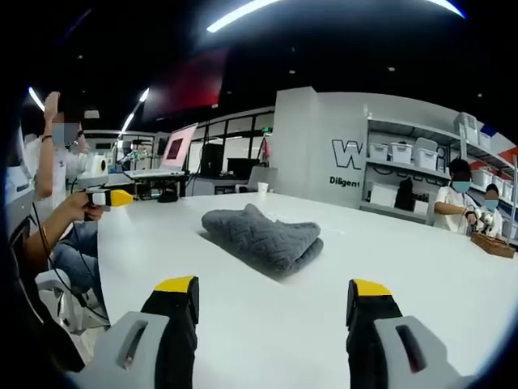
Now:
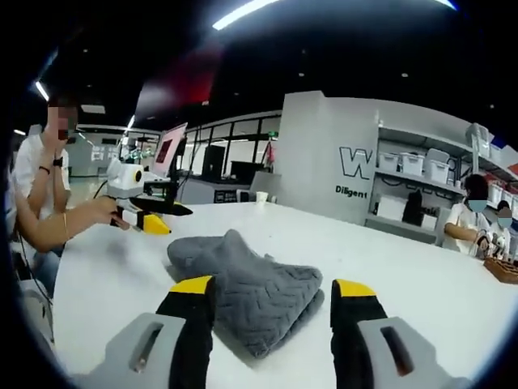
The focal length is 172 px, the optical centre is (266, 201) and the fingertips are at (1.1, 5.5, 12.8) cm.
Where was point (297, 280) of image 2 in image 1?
[303, 228]
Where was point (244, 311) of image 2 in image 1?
[272, 241]
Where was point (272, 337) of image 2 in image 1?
[292, 254]
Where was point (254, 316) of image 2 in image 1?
[279, 243]
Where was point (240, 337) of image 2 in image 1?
[271, 258]
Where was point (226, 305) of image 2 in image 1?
[259, 240]
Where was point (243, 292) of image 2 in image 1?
[269, 232]
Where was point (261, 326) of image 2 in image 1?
[284, 248]
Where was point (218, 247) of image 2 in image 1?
[243, 213]
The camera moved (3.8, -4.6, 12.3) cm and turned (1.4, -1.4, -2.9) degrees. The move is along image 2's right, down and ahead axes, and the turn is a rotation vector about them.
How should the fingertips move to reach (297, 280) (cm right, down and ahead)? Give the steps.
Same point in image 1: (303, 228)
Lens distortion: too large to triangulate
Estimated depth ≈ 23.2 cm
Right of the camera ≈ 4.6 cm
Down from the camera ≈ 11.6 cm
From the fingertips = (right, down, depth) - fingertips = (4.6, 11.6, 23.2) - (1.1, 5.5, 12.8) = (3.5, 6.1, 10.4) cm
Would closing now pinch that exact spot? no
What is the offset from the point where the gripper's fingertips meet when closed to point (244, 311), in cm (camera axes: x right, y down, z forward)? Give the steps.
Same point in image 1: (272, 241)
Lens distortion: too large to triangulate
Estimated depth ≈ 16.0 cm
Right of the camera ≈ -2.4 cm
Down from the camera ≈ 12.1 cm
From the fingertips = (right, down, depth) - fingertips = (-2.4, 12.1, 16.0) - (1.1, 5.5, 12.8) = (-3.5, 6.6, 3.2) cm
Would closing now pinch that exact spot? no
